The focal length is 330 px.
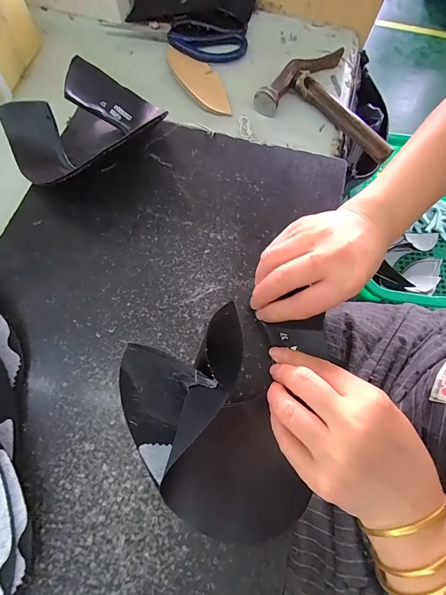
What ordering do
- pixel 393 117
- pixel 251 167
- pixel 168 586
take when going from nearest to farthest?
1. pixel 168 586
2. pixel 251 167
3. pixel 393 117

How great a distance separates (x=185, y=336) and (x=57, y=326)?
0.346 ft

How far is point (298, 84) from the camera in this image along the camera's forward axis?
406 millimetres

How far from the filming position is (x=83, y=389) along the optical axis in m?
0.252

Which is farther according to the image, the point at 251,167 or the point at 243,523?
the point at 251,167

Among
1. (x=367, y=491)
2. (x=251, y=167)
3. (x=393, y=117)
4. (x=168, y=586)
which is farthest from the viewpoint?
(x=393, y=117)

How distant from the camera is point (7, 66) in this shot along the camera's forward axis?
37.9cm

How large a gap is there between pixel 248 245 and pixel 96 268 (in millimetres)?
139

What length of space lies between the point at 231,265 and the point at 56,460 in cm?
20.3

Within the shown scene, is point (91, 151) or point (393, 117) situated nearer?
point (91, 151)

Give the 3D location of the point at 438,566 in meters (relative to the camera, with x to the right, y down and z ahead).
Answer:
(0.122, 0.152, 0.186)

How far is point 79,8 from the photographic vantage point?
45.6cm

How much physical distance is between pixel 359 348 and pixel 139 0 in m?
0.561

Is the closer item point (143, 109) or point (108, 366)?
point (108, 366)

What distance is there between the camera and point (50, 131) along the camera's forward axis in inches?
12.44

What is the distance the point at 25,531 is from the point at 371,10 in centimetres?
68.4

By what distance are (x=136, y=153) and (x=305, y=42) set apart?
0.314 metres

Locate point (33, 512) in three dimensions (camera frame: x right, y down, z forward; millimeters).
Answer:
(-127, 145, 221)

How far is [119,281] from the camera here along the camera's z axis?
28.6 centimetres

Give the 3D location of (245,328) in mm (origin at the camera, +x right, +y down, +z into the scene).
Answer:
(19, 26, 275)

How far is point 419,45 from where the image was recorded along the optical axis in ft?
5.630

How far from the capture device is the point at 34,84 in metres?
0.410

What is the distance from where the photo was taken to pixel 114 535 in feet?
0.717
